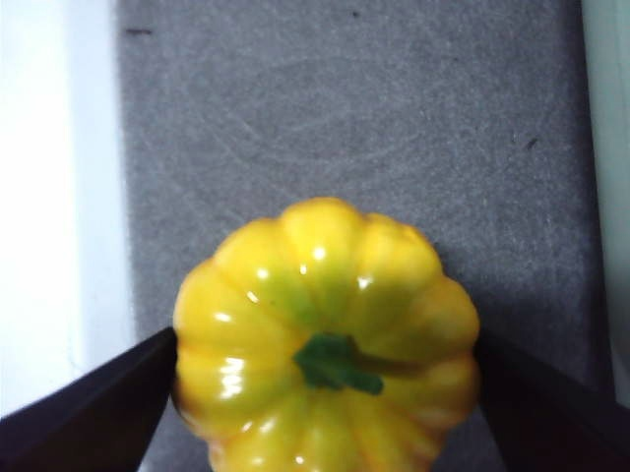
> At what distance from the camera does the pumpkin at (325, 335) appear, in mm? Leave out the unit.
92
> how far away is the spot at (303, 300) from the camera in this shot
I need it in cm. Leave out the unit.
9.3
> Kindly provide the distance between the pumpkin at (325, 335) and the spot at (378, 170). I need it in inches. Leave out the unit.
3.1
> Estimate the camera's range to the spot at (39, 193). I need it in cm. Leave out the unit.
14.8
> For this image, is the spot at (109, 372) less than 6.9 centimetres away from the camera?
no
